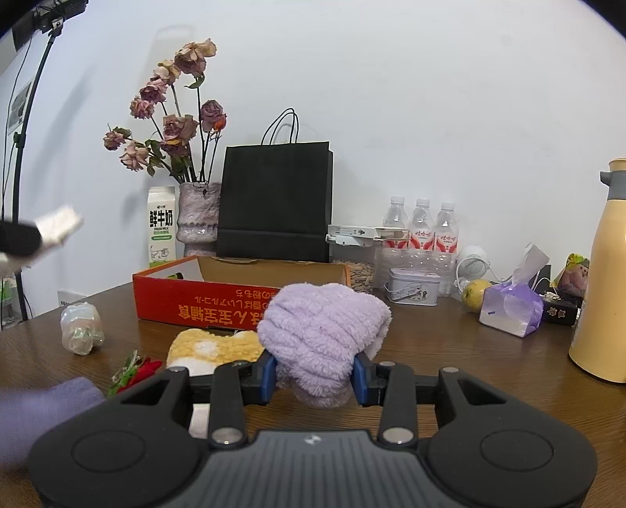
### How far off is the purple tissue pack at 511,309 from whoever took this picture (mm)? No need to be exact. Say it as you would aloud.
four hundred twenty-eight millimetres

### What's the camera's distance to the tin at 413,291 (mm)? No need to be exact. Say it as you would aloud.
five hundred eighty-one millimetres

### Based on this photo, what's the distance between the rolled purple fluffy towel at 325,328 and the yellow fluffy cloth at 213,346 (mm)? No need to be exact. Say it as you would aloud.
one hundred forty-two millimetres

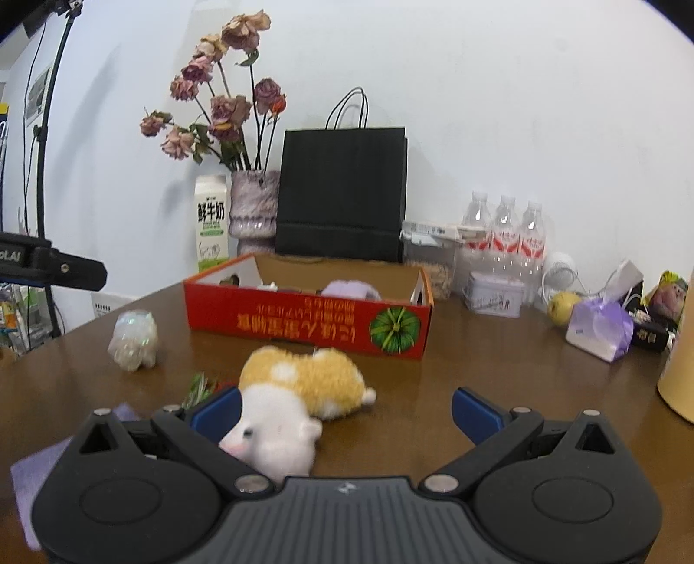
### How far off is the black paper bag at 341,193 from whoever took this picture (mm)? No need to be exact. Say it as you would aloud.
five hundred ninety-seven millimetres

### What's the camera's distance to the lilac gift box at 600,329 (mm)? No need to be exact. Say it as you would aloud.
three hundred ninety-seven millimetres

### Based on this photo, what's the distance between the yellow-green fruit at 562,307 and the brown table at 499,382 (mm)? No need to be exact. Say it as you would aloud.
two hundred sixty-six millimetres

